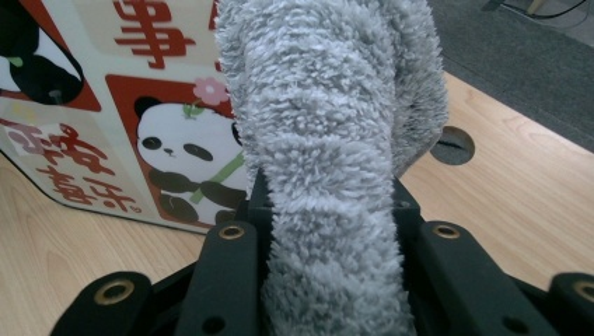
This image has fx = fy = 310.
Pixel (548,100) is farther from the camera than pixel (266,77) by 1.006 m.
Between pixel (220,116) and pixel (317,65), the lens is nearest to pixel (317,65).
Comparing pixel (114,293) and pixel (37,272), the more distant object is pixel (37,272).
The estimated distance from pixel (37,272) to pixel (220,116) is 0.290 m.
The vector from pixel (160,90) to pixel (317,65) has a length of 0.147 m.
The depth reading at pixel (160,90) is 0.188 m.
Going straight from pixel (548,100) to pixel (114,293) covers 1.419 m.
